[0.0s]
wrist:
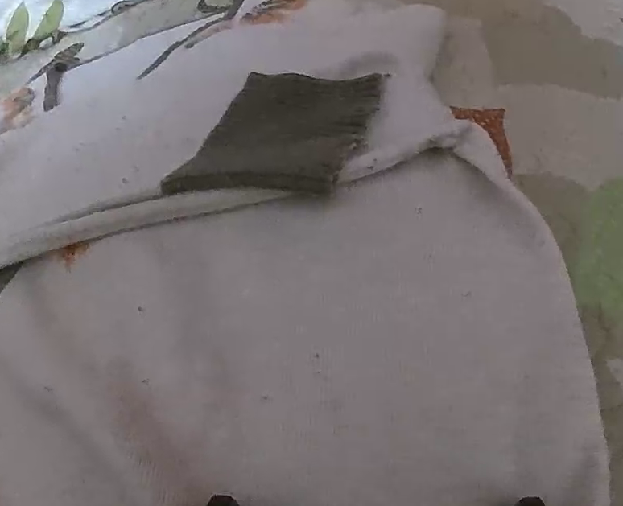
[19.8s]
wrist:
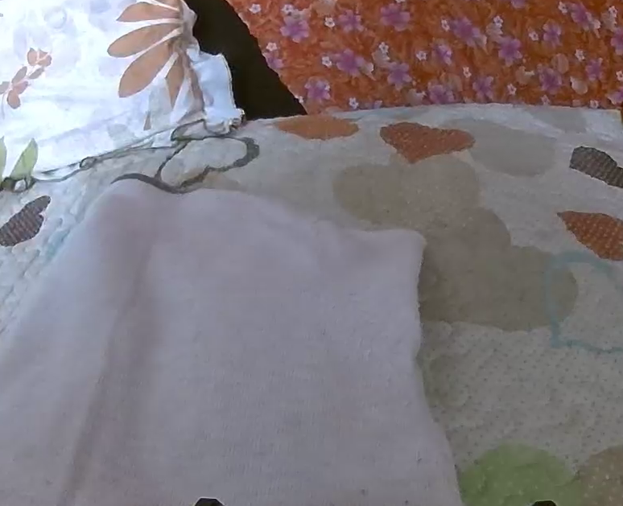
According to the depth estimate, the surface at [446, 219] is 0.34 metres from the camera.
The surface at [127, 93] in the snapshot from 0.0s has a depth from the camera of 0.26 metres.
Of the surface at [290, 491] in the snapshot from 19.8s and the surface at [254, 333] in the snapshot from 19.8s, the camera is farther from the surface at [254, 333] in the snapshot from 19.8s.
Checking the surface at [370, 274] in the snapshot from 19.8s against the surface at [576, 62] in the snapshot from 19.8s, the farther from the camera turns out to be the surface at [576, 62] in the snapshot from 19.8s.
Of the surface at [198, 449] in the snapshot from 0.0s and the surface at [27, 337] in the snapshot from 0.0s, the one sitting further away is the surface at [27, 337] in the snapshot from 0.0s.
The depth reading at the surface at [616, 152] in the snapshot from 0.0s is 0.20 metres.
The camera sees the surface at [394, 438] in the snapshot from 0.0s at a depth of 0.12 metres.
